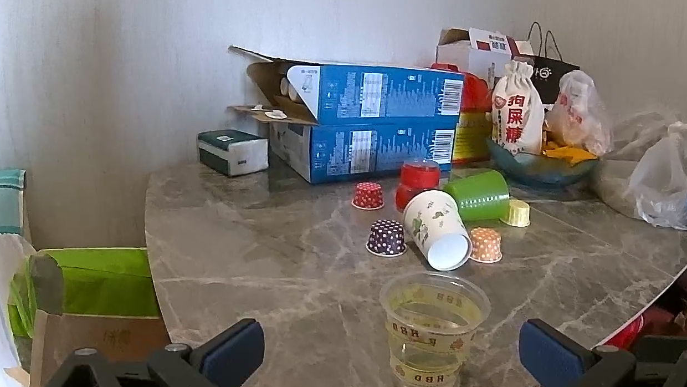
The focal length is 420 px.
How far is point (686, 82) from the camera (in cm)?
81.3
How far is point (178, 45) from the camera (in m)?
0.685
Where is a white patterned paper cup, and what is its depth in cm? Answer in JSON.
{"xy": [439, 229], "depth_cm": 44.8}
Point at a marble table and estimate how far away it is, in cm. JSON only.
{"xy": [257, 257], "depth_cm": 46.1}
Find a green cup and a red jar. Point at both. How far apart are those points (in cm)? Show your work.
Green cup: at (476, 196), depth ≈ 57.4 cm
Red jar: at (418, 179), depth ≈ 59.3 cm
Difference in the image plane ≈ 8.5 cm
Depth difference = 59.3 - 57.4 = 1.9 cm
Straight-line distance = sqrt(difference in the image plane^2 + depth difference^2) = sqrt(8.5^2 + 1.9^2) = 8.7 cm
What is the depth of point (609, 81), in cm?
102.1
